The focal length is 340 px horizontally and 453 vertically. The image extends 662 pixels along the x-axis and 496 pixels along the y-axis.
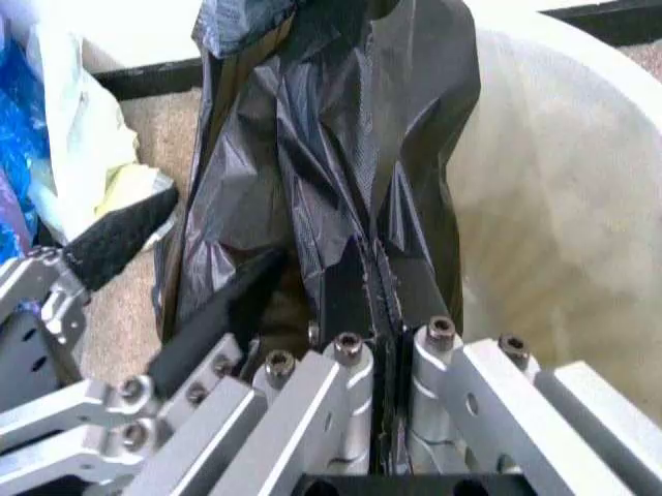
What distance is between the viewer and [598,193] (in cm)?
18.7

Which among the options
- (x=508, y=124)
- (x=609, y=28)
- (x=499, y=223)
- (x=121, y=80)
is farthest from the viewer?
(x=121, y=80)

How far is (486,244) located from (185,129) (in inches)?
19.14

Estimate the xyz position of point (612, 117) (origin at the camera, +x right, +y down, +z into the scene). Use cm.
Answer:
(14.0, -4.9, 16.2)

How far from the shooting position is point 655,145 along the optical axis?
150 mm

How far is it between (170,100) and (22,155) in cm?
21.7

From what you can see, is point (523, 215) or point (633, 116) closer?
point (633, 116)

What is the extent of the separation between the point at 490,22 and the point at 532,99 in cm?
4.1

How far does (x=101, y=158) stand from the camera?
1.613 ft

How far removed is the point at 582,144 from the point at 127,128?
0.59 metres

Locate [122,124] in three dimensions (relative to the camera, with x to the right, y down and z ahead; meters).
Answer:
(-0.329, -0.150, 0.528)

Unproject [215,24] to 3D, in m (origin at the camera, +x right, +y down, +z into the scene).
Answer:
(-0.061, -0.091, 0.178)

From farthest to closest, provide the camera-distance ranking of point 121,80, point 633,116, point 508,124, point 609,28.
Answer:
point 121,80 > point 609,28 > point 508,124 > point 633,116

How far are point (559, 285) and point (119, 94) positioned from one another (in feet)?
2.24

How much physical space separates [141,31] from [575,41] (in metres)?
0.56

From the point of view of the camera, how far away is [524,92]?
18.8 centimetres

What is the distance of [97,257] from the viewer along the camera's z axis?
177mm

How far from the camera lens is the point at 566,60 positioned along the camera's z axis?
0.542ft

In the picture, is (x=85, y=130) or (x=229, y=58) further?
(x=85, y=130)

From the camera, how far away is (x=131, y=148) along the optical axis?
533 mm

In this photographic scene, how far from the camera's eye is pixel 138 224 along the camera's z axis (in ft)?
0.62

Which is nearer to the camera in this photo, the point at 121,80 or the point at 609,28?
the point at 609,28

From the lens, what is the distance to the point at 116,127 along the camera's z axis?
51.7 cm
